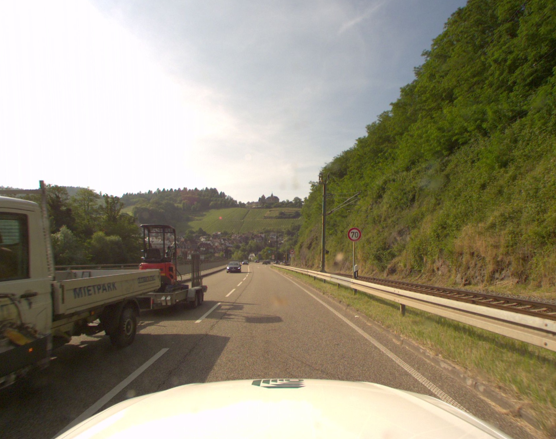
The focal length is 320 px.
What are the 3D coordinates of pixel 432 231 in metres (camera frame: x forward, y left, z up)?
(23.38, -11.27, -0.91)

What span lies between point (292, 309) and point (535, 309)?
25.6ft

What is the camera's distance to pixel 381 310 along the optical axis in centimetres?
737

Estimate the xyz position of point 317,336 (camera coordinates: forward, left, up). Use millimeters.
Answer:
(6039, -789, -2287)

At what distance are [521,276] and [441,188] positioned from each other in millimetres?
14345

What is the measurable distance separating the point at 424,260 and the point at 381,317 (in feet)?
68.1

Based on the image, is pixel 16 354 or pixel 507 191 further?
pixel 507 191

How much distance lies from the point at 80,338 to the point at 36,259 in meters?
1.44

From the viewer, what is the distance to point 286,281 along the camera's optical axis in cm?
2248

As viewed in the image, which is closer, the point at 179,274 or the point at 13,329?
the point at 13,329

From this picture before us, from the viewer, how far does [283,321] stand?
7687mm

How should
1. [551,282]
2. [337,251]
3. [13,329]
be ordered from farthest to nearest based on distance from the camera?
[337,251]
[551,282]
[13,329]

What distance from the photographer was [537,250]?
48.6 ft

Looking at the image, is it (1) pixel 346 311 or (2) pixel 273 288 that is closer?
(1) pixel 346 311

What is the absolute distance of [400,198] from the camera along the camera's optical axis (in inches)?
1365

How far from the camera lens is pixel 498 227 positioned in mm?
17419

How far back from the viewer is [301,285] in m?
19.1

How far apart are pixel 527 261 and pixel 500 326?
14.7 meters

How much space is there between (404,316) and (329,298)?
5.83 metres

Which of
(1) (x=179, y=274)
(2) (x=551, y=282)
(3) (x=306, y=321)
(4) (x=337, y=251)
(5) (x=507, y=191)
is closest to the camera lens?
(3) (x=306, y=321)

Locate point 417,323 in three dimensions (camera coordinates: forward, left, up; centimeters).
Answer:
(589, -267, -196)

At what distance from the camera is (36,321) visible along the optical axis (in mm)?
3425

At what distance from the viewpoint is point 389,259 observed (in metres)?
30.9
